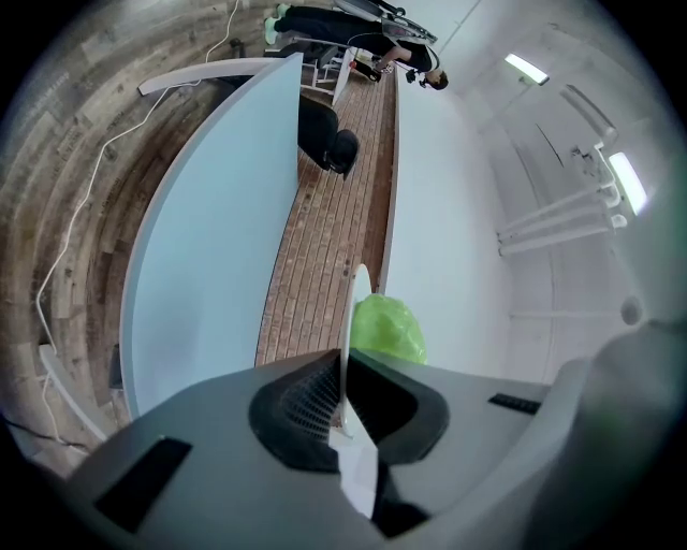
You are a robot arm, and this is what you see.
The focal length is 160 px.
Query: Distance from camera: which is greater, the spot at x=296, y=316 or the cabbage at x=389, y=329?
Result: The spot at x=296, y=316.
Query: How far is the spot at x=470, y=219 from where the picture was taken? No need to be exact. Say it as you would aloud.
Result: Forty-eight inches.
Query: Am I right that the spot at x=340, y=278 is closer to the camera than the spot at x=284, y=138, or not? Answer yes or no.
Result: No.
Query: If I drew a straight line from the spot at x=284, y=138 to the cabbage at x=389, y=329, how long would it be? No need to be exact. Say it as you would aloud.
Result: Twenty-seven inches.
